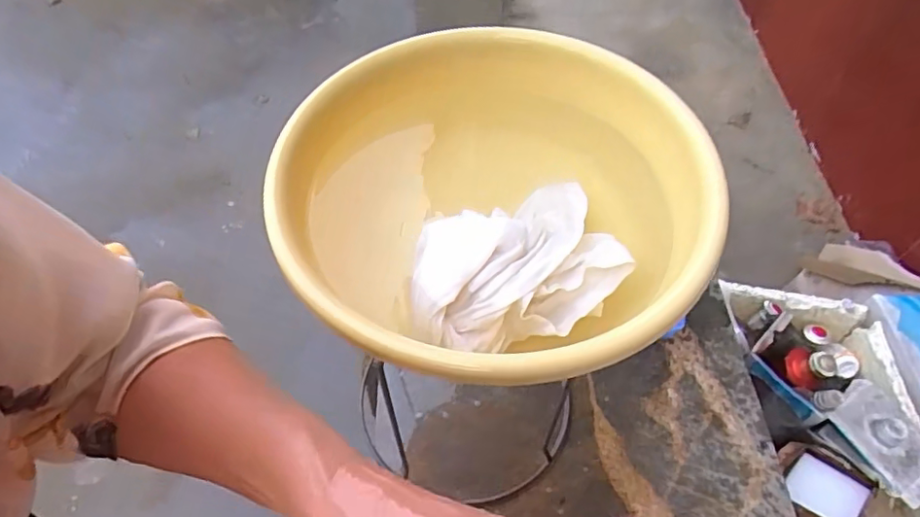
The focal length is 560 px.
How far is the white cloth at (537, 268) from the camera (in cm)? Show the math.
Edges: (412, 321), (632, 255)
Physical size ~ 20.1 cm
Size in the image = sqrt((632 - 412)**2 + (321 - 255)**2) = 230 px
Distance = focal length * physical size / size in the image = 560 * 20.1 / 230 = 48.9 cm
